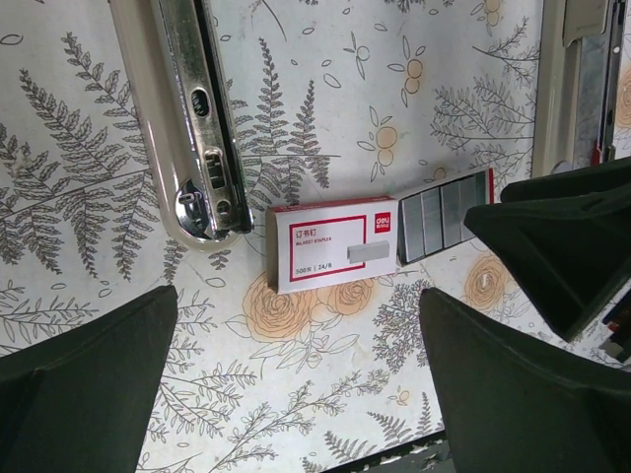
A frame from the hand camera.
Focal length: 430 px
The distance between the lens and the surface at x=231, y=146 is 150 millimeters.
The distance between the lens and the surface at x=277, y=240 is 184 millimeters.
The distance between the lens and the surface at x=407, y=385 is 267 millimeters.
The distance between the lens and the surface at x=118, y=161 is 160 millimeters.
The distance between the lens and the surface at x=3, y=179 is 144 millimeters.
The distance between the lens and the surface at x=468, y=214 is 228 millimeters.
